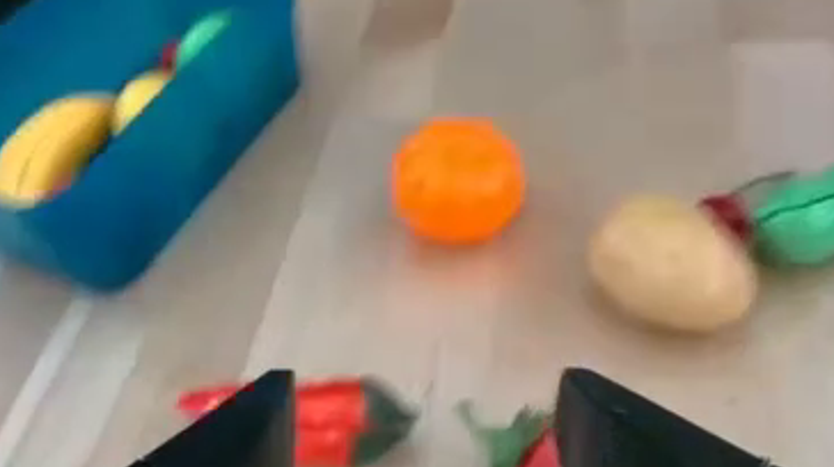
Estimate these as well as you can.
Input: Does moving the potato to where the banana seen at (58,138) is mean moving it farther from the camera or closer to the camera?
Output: farther
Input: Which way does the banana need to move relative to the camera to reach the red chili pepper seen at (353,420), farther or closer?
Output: closer
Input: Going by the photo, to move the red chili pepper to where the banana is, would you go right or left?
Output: left
